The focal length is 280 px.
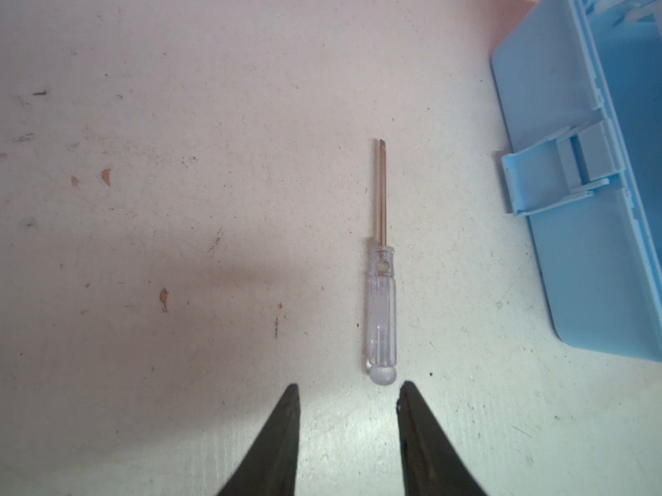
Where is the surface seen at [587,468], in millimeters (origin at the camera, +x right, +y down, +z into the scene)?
(196, 158, 202)

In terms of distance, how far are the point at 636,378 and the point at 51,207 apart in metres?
0.43

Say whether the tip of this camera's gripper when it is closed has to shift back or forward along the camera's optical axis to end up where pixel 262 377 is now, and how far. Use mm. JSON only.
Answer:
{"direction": "forward", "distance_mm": 55}

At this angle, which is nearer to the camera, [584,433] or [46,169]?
[46,169]

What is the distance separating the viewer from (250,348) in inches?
5.94

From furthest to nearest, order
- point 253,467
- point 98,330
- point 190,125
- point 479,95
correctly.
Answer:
point 479,95 → point 190,125 → point 98,330 → point 253,467

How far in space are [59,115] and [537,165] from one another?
295 mm

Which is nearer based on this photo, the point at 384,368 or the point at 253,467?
the point at 253,467

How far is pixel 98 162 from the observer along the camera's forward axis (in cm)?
14.5

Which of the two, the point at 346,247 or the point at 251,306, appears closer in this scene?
the point at 251,306

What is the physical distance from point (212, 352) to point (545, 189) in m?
0.24

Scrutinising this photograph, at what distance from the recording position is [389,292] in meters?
0.18

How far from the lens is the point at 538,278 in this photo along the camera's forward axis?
0.22 metres

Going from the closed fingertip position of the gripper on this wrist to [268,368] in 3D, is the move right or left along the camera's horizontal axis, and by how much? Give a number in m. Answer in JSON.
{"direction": "left", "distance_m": 0.038}

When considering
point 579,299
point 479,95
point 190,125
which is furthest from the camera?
point 479,95

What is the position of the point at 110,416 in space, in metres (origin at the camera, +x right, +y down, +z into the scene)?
(-0.098, 0.070, 0.131)

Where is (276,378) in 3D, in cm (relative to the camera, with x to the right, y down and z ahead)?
(-2.9, 6.5, 15.2)

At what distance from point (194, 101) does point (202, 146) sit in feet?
0.09

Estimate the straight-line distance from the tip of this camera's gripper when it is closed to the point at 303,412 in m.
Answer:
0.07

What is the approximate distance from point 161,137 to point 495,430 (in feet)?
0.88

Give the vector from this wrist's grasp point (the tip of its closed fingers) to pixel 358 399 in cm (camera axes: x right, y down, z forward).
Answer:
(1.1, 3.3, 6.7)

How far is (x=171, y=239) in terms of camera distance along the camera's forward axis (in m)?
0.15

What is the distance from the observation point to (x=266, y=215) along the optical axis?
6.46 inches

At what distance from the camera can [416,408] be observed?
79 mm

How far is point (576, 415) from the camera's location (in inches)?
8.14

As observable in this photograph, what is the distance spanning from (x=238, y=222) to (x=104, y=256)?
6.2cm

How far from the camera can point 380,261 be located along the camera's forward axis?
0.586 feet
